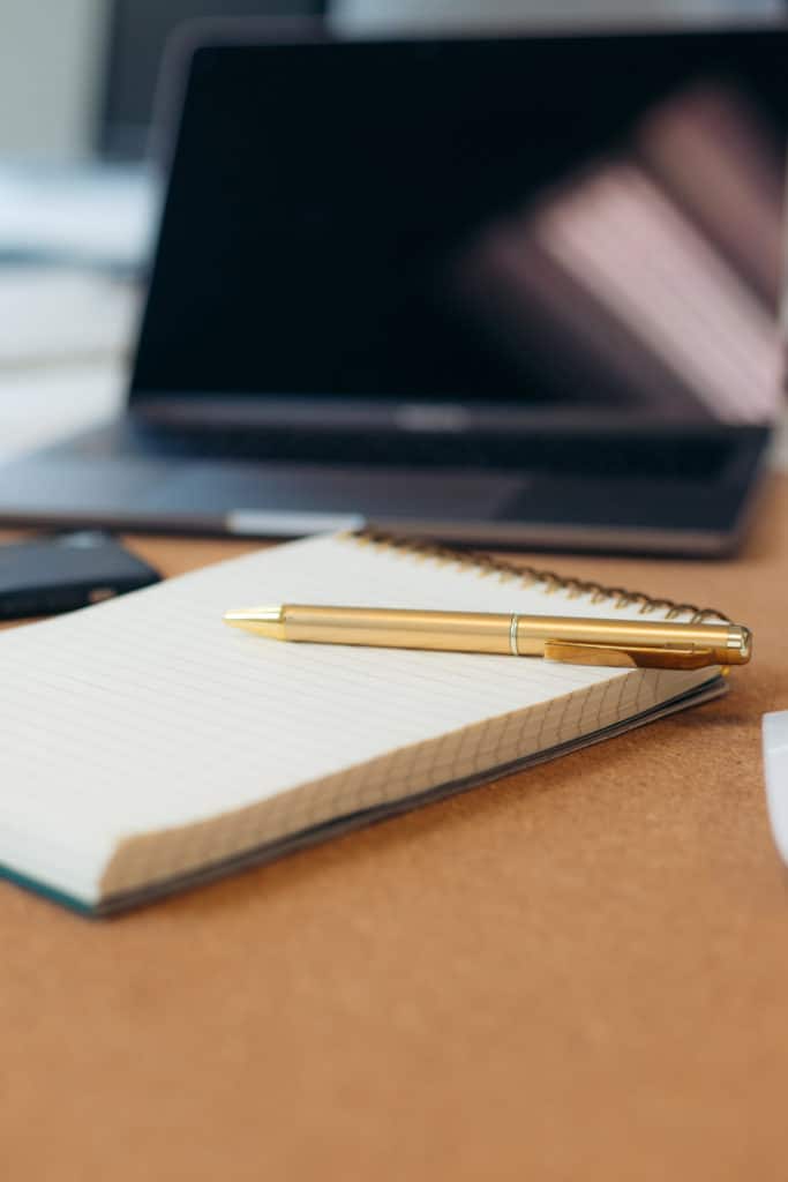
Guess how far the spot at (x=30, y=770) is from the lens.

around 17.8 inches

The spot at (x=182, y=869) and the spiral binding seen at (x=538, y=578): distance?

around 6.1 inches

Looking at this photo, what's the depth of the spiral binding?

around 21.5 inches

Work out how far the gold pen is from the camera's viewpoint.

around 19.8 inches

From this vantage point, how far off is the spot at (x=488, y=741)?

around 18.8 inches

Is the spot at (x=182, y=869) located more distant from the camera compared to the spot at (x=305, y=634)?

no

